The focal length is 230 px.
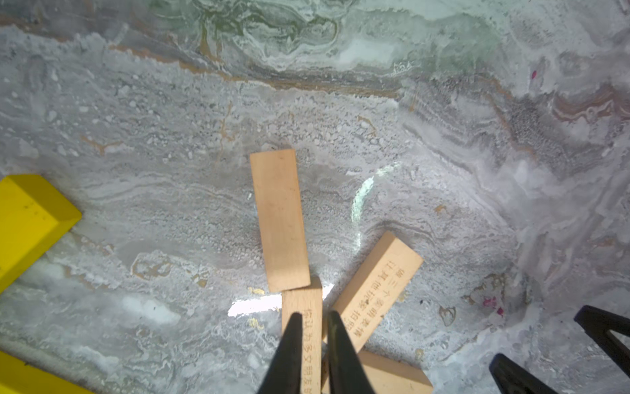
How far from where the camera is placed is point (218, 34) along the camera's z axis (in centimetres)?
12.4

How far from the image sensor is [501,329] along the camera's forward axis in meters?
0.173

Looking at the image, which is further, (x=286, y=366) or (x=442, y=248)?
(x=442, y=248)

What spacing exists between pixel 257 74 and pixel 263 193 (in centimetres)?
6.4

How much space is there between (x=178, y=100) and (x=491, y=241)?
0.222 metres

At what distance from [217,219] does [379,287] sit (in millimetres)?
106

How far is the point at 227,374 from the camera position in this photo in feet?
0.487

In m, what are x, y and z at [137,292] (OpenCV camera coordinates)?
(-0.105, 0.053, 0.135)

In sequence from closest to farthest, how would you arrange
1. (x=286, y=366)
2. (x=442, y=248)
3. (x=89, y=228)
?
(x=286, y=366) < (x=89, y=228) < (x=442, y=248)

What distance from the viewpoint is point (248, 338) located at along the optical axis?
0.147m

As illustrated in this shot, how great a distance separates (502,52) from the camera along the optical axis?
0.482ft

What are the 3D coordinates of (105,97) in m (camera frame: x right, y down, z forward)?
(-0.112, -0.050, 0.120)

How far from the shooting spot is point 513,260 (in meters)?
0.167

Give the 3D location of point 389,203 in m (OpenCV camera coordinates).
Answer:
(0.049, 0.004, 0.149)

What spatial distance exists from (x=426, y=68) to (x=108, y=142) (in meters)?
0.190

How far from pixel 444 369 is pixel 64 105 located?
0.289 m

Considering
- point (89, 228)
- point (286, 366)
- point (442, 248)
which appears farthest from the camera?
point (442, 248)

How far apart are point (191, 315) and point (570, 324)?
0.937ft

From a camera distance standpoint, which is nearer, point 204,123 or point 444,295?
point 204,123

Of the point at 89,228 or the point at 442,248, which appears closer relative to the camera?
the point at 89,228

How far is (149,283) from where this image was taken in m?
0.135

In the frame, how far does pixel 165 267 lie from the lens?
13.5 cm

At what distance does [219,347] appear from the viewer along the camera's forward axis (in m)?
0.145
